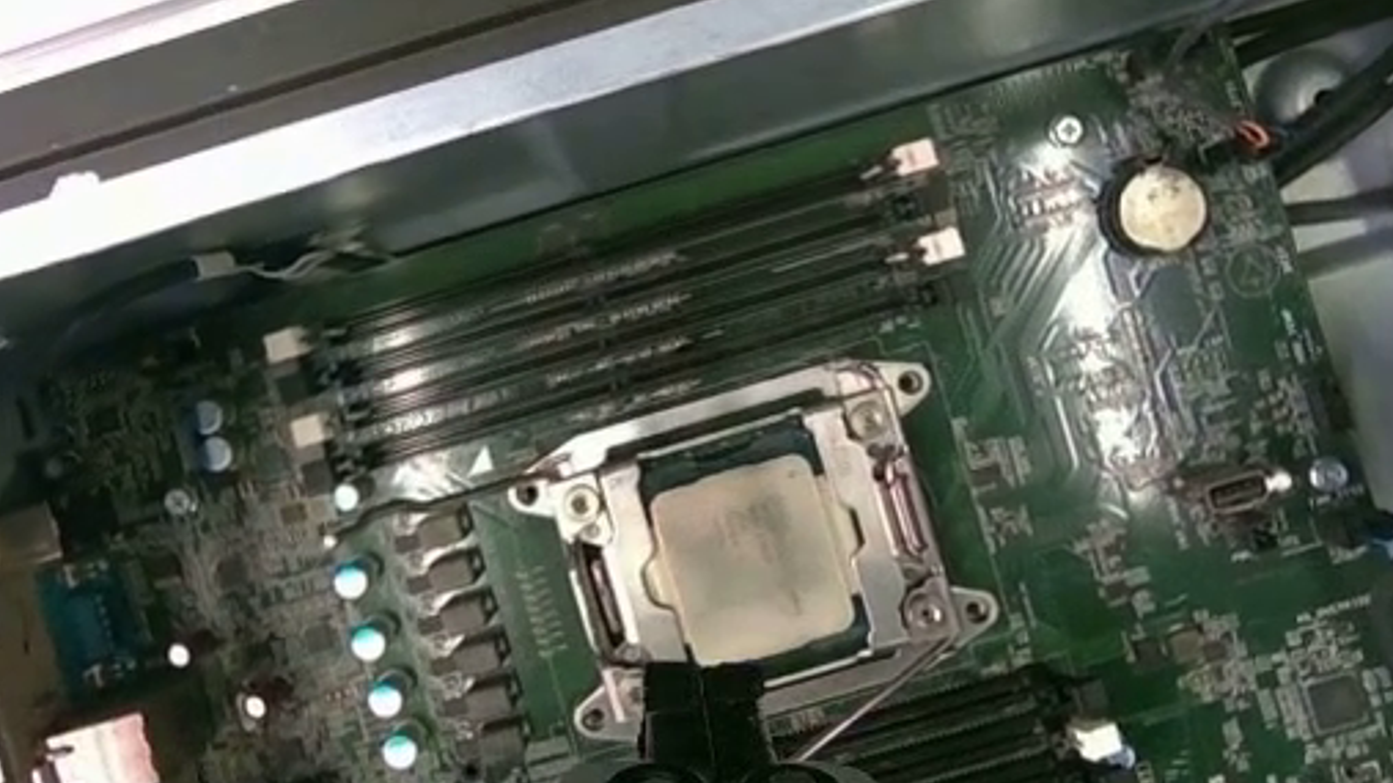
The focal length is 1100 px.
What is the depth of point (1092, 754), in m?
0.24
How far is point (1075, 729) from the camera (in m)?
0.24
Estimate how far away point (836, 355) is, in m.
0.26
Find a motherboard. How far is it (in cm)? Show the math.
Pixel: (952, 383)
Endpoints: (46, 475), (1365, 489)
Span in the image = √((1365 − 46)² + (489 − 475)²) = 1319 px
Actual span ≈ 31.1 cm
Depth = focal length × actual span ÷ span in the image = 1100 × 31.1 ÷ 1319 = 25.9 cm
